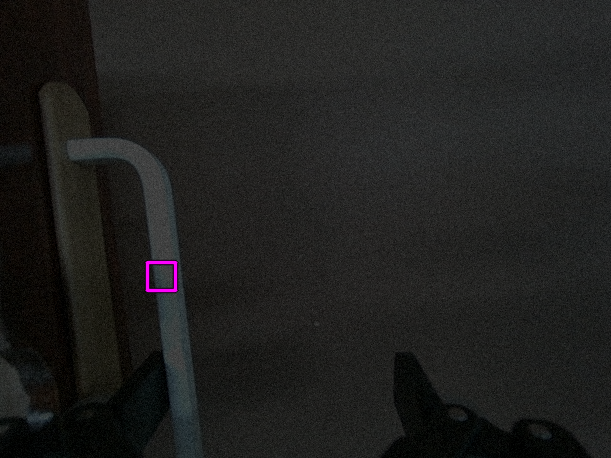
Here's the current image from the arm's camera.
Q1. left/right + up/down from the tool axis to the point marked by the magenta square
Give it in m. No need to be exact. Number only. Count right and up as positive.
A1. (-0.04, 0.05)

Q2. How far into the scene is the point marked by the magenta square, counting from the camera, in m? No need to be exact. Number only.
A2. 0.13

